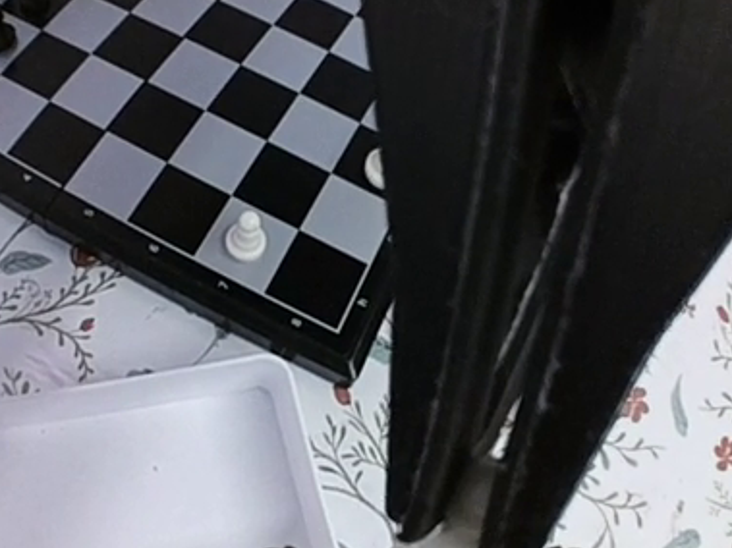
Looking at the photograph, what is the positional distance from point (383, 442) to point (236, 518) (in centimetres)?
6.5

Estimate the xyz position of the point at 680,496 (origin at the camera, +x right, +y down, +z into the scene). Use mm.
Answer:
(147, 108, 276)

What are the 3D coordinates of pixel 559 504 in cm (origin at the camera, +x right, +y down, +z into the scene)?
(2.0, 2.5, 6.6)

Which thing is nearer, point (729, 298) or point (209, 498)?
point (209, 498)

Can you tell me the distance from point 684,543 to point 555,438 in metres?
0.266

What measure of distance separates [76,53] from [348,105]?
0.433ft

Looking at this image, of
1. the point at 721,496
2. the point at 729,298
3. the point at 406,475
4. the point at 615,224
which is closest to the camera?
the point at 615,224

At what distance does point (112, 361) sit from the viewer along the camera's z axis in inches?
9.64

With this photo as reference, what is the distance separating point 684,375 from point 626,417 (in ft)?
0.149

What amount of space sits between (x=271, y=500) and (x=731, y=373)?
0.243m

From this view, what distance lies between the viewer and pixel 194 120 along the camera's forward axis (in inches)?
10.89

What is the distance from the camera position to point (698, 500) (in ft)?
0.909

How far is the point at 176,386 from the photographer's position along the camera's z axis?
0.752 ft

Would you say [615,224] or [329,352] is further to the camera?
[329,352]

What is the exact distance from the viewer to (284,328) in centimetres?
25.1

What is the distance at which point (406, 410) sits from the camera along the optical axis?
7.0cm

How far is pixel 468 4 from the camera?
2.10 inches

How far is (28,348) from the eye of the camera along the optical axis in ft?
0.780

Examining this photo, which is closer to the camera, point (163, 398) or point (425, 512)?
point (425, 512)

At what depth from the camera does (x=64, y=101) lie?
0.265 meters

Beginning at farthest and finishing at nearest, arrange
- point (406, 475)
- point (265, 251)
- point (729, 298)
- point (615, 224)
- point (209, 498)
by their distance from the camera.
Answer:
point (729, 298)
point (265, 251)
point (209, 498)
point (406, 475)
point (615, 224)

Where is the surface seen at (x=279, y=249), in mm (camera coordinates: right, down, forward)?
(-35, -10, 263)

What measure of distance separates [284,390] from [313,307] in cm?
3.8
